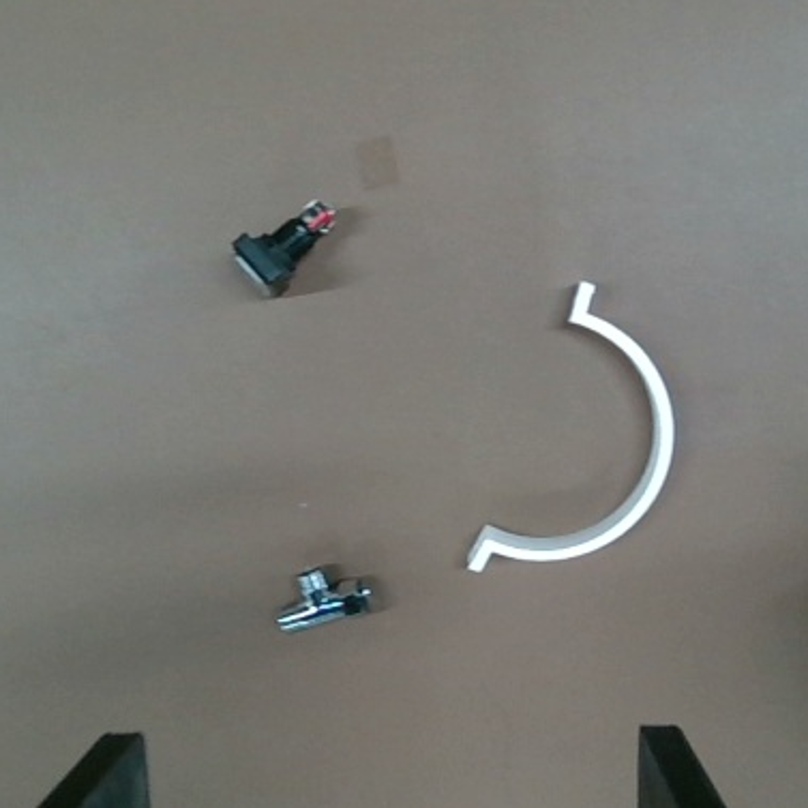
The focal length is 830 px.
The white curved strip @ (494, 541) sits 37.2cm from the gripper's fingertips.
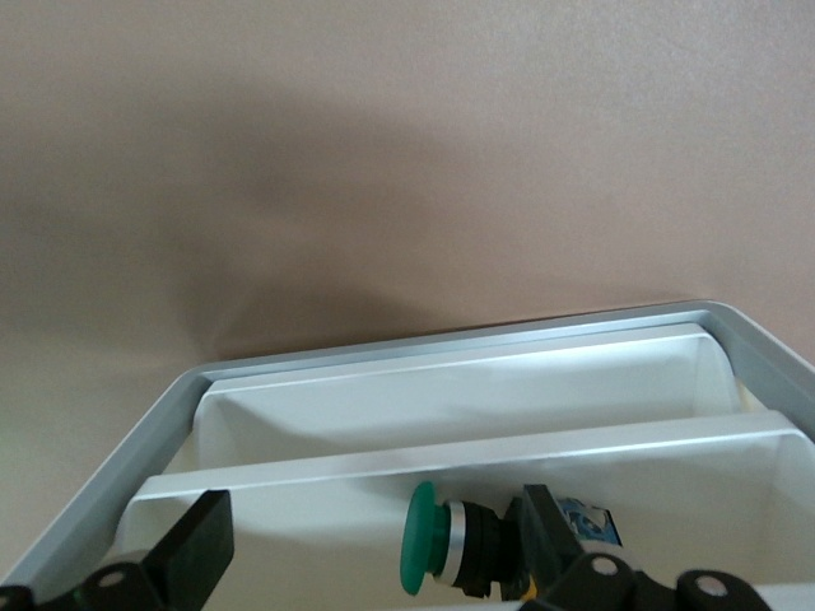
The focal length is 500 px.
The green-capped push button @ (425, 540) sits 2.3cm from the gripper's fingertips.
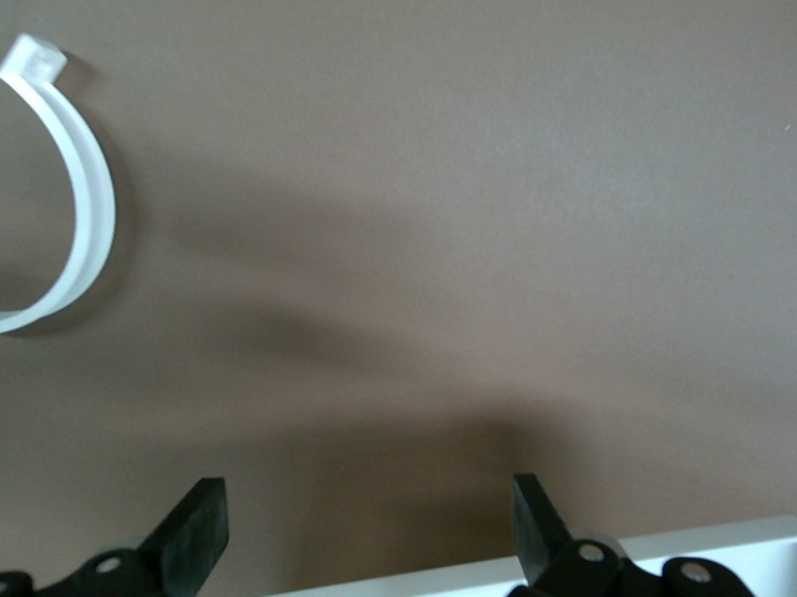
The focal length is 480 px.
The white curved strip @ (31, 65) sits 26.8cm from the gripper's fingertips.
